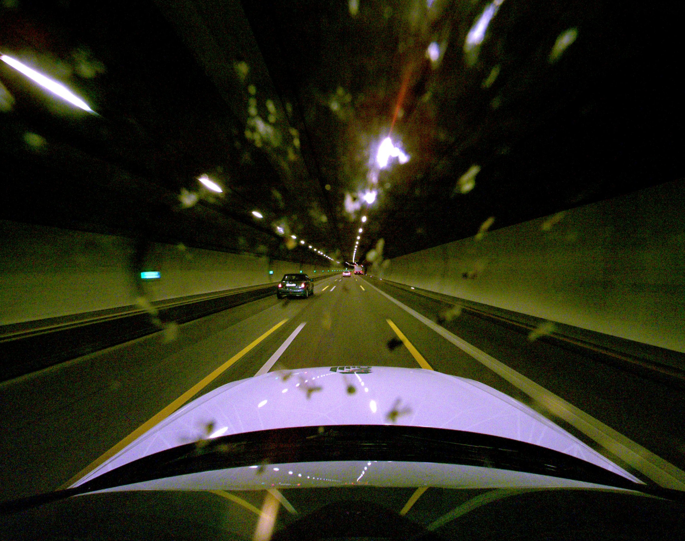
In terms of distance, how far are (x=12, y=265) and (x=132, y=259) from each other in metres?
4.22

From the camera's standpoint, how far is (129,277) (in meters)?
11.6

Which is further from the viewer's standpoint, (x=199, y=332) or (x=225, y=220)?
(x=225, y=220)

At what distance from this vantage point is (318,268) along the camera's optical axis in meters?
79.3

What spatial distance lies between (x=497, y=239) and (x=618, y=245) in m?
4.46

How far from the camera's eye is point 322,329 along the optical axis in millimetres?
6793

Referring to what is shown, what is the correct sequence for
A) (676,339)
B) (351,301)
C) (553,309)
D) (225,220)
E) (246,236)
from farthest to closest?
(246,236)
(225,220)
(351,301)
(553,309)
(676,339)

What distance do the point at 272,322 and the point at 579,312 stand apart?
804 centimetres

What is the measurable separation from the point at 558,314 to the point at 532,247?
2.30 metres

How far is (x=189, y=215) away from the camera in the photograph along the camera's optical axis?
555 inches

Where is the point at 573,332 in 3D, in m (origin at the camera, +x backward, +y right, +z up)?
(-5.64, 4.97, -1.38)

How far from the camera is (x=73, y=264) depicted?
923cm

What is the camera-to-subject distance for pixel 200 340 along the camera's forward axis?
5.75 m

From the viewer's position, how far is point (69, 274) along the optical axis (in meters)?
9.12

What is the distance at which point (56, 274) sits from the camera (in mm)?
8708

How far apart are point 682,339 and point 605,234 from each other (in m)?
2.48

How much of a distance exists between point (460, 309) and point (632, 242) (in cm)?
491

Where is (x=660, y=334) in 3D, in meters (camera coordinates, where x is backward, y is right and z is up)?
(-4.63, 5.66, -1.16)

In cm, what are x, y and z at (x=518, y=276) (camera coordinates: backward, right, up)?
(-883, 590, -25)

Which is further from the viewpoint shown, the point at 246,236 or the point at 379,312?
the point at 246,236

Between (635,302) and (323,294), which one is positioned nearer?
(635,302)

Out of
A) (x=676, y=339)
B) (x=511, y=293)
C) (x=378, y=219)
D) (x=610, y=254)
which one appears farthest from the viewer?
(x=378, y=219)

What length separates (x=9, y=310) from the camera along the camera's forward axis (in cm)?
736
